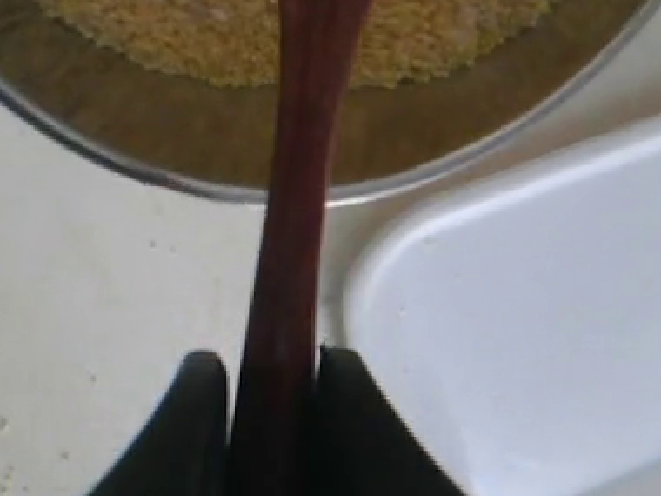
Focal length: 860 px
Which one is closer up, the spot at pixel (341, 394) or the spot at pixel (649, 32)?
the spot at pixel (341, 394)
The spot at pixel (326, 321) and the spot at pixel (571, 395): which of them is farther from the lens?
the spot at pixel (571, 395)
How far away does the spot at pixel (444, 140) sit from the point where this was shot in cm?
15.4 cm
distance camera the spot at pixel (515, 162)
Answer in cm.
24.8 cm
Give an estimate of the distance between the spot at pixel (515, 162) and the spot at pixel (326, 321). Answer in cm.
7.1 cm
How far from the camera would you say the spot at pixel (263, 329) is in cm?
10.6 cm
